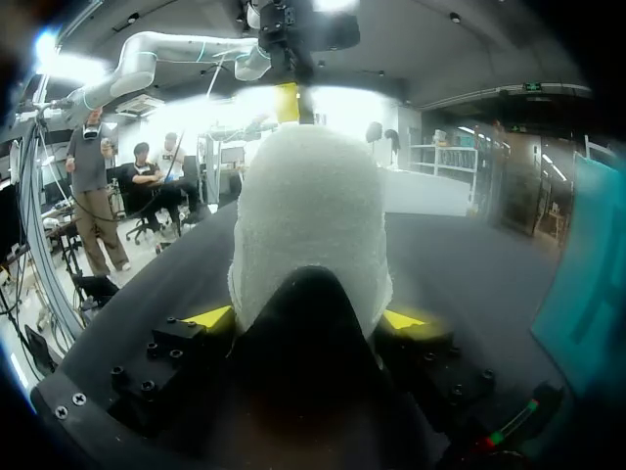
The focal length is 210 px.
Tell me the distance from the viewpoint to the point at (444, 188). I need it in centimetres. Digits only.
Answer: 43.6
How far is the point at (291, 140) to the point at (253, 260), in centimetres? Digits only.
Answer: 5.3
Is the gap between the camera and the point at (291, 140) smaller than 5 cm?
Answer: No.
